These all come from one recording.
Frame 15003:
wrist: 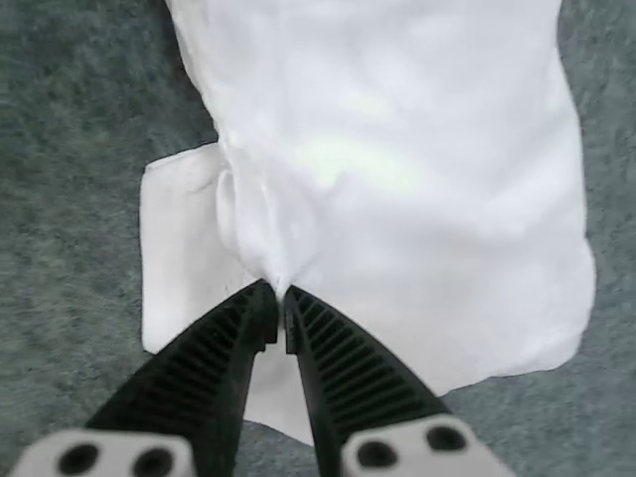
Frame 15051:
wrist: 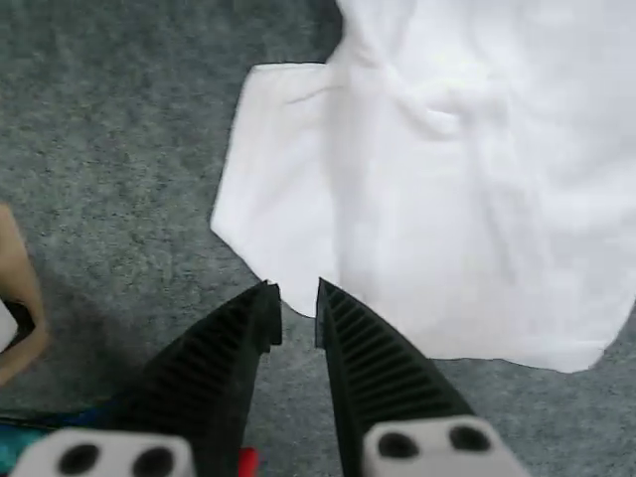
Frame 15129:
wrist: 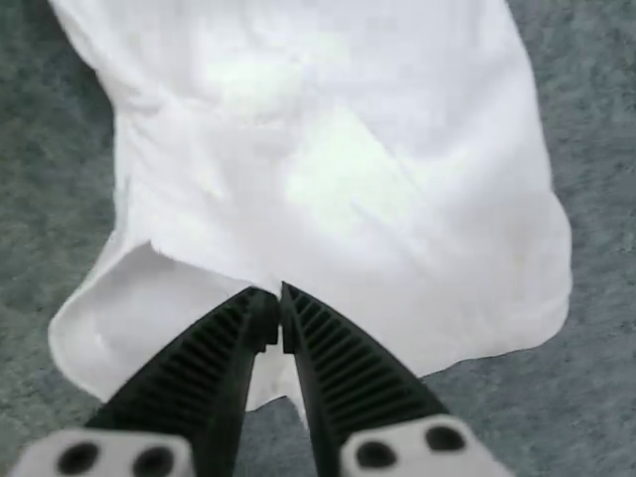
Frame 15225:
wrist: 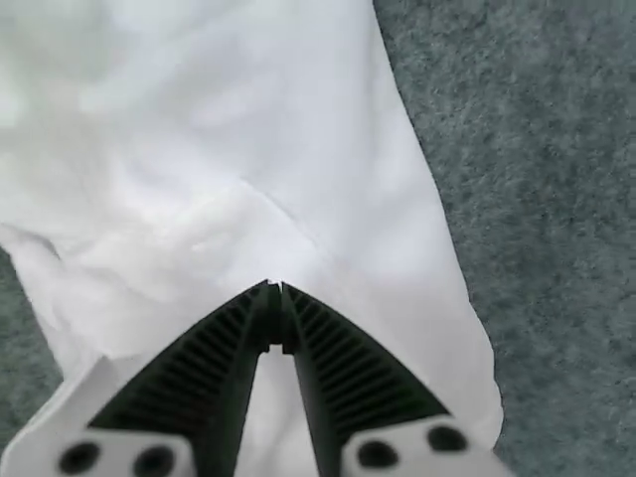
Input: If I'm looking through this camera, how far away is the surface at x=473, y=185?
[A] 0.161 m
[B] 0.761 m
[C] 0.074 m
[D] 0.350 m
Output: [A]
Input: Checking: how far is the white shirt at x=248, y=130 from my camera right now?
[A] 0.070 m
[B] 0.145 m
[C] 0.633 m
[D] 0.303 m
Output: [B]
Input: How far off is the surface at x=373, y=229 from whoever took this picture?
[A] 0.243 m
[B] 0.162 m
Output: [B]
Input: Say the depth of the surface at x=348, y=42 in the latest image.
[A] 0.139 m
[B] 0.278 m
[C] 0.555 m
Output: [A]
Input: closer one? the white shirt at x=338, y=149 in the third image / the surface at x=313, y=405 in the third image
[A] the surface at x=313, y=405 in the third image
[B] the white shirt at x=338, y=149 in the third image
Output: [A]
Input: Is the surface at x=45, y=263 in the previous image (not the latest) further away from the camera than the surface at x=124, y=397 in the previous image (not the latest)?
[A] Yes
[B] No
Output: [A]
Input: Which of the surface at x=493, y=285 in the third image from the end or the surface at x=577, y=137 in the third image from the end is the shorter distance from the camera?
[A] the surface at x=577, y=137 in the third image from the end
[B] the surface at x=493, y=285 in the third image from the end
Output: [A]
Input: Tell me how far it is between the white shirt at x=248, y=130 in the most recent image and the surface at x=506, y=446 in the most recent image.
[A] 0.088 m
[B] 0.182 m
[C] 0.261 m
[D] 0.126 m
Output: [B]
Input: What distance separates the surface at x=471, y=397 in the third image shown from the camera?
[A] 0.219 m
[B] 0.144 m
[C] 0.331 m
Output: [A]
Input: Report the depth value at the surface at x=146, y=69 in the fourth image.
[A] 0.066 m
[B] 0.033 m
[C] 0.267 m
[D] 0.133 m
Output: [D]
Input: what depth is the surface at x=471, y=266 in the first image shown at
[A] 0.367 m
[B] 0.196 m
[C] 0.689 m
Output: [B]
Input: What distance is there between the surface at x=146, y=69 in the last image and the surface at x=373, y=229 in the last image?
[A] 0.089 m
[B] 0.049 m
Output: [A]
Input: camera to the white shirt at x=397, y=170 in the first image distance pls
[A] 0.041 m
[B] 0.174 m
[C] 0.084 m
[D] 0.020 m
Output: [B]
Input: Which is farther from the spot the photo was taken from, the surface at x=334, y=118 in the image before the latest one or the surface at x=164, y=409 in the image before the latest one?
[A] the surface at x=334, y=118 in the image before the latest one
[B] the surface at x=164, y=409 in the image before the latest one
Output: [A]
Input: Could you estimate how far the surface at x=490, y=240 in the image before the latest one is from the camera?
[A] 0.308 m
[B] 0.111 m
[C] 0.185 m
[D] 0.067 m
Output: [C]
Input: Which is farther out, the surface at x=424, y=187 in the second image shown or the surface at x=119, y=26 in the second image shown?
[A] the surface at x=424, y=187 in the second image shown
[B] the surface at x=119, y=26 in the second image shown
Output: [A]
